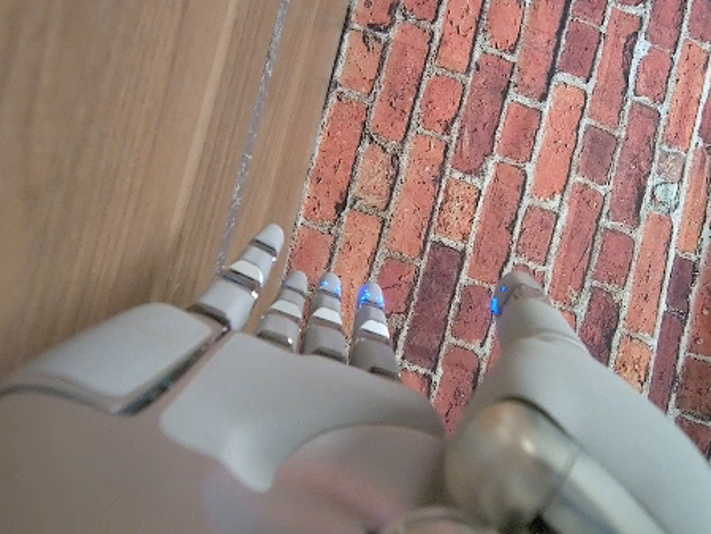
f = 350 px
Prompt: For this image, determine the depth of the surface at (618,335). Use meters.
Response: Approx. 0.561m.

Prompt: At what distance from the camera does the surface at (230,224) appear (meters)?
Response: Approx. 0.280m.

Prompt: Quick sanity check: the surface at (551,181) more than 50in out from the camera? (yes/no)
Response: No.

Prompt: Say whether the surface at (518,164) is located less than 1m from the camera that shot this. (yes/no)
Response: Yes.

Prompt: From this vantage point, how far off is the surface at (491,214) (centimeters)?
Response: Approx. 55.2cm.

